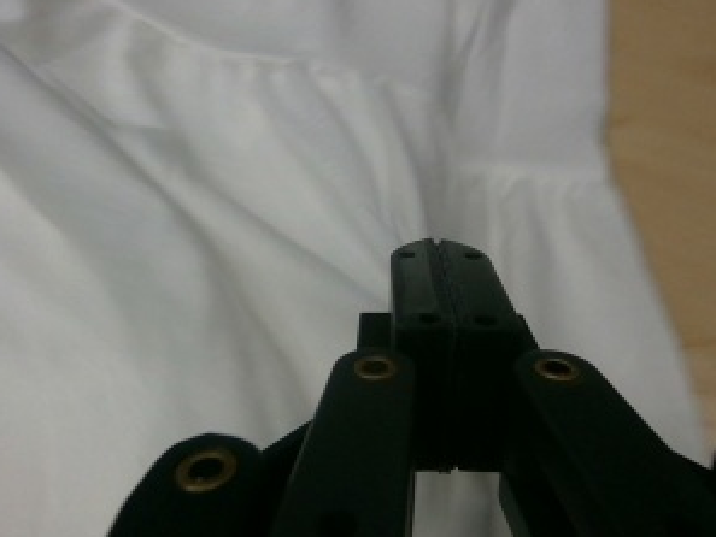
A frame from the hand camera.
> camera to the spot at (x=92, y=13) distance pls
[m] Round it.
0.26 metres.
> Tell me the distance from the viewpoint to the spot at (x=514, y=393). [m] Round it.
0.07 metres.
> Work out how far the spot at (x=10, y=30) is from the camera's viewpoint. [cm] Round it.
26 centimetres.
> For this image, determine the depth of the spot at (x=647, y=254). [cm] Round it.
20 centimetres.
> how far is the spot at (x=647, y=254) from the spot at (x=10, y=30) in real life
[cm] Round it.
30 centimetres.
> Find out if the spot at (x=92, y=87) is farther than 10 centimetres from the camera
Yes.
